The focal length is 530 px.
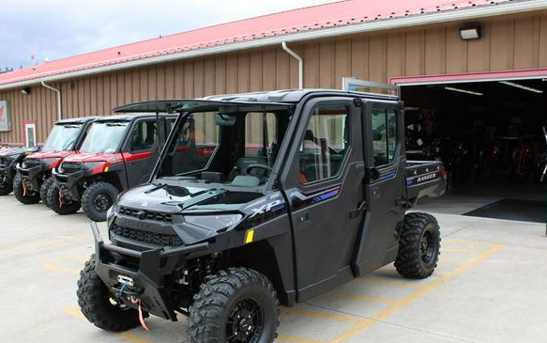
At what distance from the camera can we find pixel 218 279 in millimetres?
3464

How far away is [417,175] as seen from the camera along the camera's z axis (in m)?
5.51

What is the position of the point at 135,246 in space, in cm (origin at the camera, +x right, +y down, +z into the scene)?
(-98, 53, 376)

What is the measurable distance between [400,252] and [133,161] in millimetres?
6199

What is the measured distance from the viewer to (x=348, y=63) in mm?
10850

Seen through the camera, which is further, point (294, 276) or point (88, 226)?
point (88, 226)

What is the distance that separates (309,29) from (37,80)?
12.4 m

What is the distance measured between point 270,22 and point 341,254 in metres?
12.5

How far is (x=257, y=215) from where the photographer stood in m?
3.64

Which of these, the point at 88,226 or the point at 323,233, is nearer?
the point at 323,233

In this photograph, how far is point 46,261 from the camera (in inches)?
269

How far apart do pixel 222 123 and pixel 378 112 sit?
4.84 ft

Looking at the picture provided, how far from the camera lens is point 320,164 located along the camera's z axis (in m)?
4.20

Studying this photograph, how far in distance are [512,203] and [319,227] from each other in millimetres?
8904

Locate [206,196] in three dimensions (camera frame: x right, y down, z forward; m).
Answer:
(-0.48, 0.18, 3.84)

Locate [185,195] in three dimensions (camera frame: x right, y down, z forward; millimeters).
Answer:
(-652, 181, 3915)

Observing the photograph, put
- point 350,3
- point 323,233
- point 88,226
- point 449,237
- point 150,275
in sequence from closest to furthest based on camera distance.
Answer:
1. point 150,275
2. point 323,233
3. point 449,237
4. point 88,226
5. point 350,3

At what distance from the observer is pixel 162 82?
49.6 ft

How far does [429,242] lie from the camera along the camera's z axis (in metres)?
5.88

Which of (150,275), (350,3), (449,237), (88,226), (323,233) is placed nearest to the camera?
(150,275)

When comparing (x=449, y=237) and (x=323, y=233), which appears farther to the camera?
(x=449, y=237)

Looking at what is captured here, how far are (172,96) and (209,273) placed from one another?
452 inches

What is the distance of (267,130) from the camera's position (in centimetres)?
427
